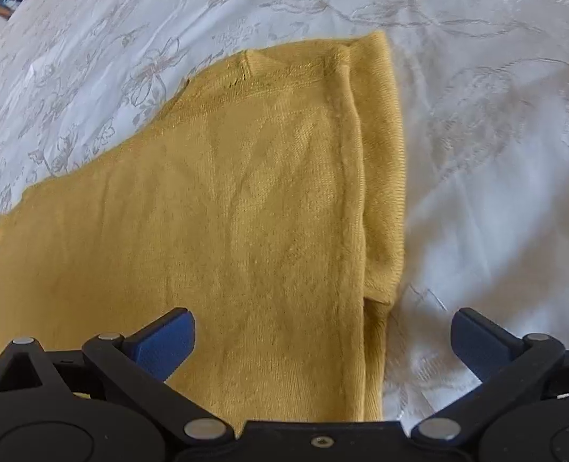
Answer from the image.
- point 212,264 distance from viewpoint: 20 cm.
- farther-by point 70,307 vs point 150,391: 18 cm.
- depth excess of point 172,188 over point 386,323: 8 cm.
- closer to camera (point 408,297 vs point 105,191): Point 408,297.
- direct distance point 150,391–point 70,307: 22 cm.
- estimated 3D distance, point 105,191 to point 212,264: 13 cm.
